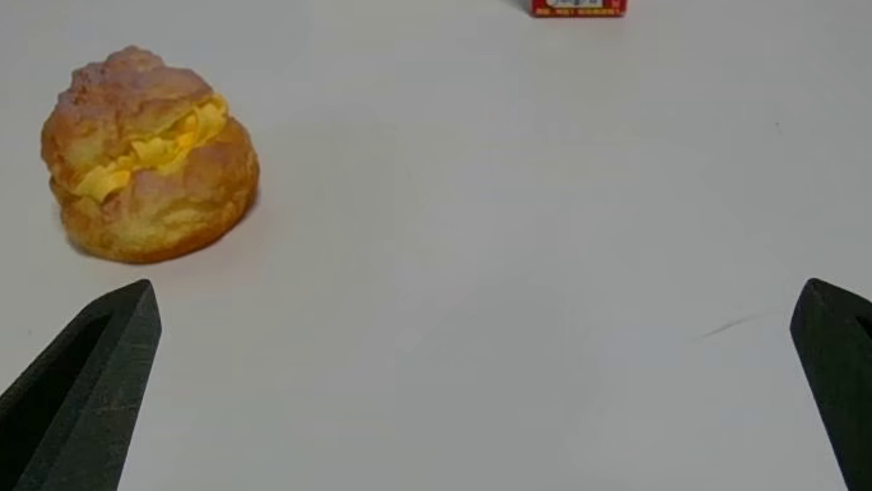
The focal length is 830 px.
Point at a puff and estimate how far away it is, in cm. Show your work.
Location: (148, 147)
Edges: (104, 61), (187, 253)
Apparent span = sqrt((187 - 104)^2 + (253 - 61)^2) = 209 px
Actual span ≈ 7.6 cm
Depth = focal length * actual span / apparent span = 830 * 7.6 / 209 = 30.2 cm
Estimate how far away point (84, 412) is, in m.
0.101
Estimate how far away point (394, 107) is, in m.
0.386
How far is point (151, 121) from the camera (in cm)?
28.2
